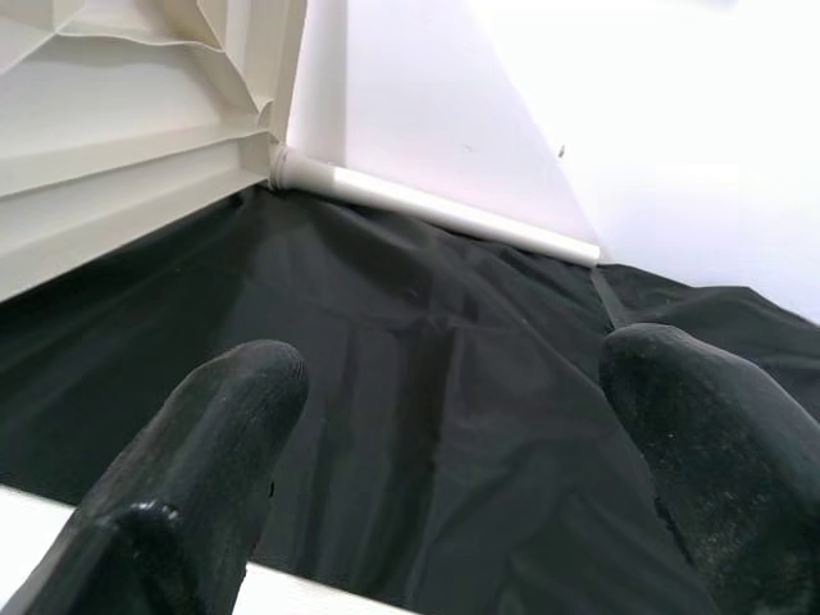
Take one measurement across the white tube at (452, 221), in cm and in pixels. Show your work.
Real size: about 36.0 cm
Opposite edges: (273, 164), (592, 266)
Apparent size = sqrt((592 - 273)^2 + (266 - 164)^2) = 335 px
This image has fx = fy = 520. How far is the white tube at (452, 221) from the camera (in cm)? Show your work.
Depth = focal length * real size / apparent size = 520 * 36.0 / 335 = 55.9 cm
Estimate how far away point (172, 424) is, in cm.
6.6
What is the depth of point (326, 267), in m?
0.379
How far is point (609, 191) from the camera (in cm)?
55.2
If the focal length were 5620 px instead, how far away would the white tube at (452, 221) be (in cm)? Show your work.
Depth = focal length * real size / apparent size = 5620 * 36.0 / 335 = 603.9 cm
